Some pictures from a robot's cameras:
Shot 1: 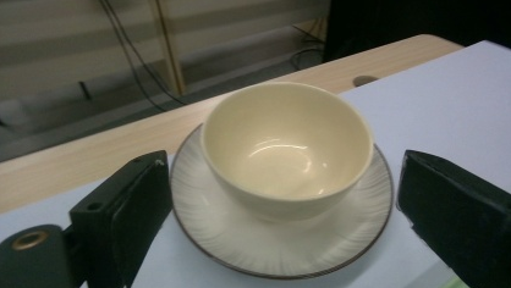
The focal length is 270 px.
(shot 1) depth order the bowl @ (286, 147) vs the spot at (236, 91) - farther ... bowl @ (286, 147)
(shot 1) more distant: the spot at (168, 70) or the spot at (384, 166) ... spot at (168, 70)
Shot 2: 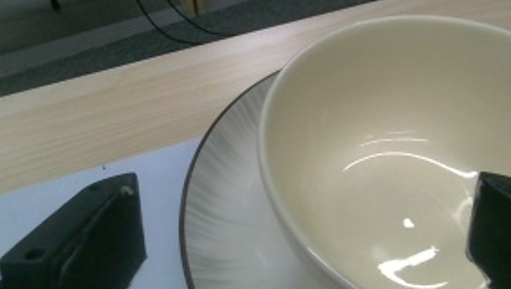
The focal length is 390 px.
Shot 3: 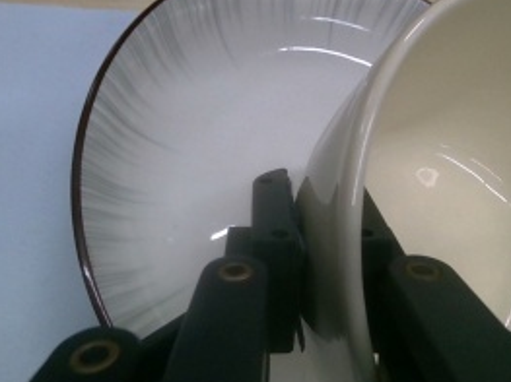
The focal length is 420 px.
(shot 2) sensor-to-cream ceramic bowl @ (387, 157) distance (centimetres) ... 19.4
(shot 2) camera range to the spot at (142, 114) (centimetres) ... 26.0
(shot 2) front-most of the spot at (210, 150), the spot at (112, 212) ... spot at (112, 212)
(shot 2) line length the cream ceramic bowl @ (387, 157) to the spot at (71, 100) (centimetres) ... 20.9
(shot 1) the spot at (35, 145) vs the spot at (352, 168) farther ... spot at (35, 145)
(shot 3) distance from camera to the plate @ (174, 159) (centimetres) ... 14.0
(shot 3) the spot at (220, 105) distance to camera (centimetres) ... 15.3
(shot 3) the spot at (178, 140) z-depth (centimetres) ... 14.2
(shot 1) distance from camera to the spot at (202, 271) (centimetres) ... 19.3
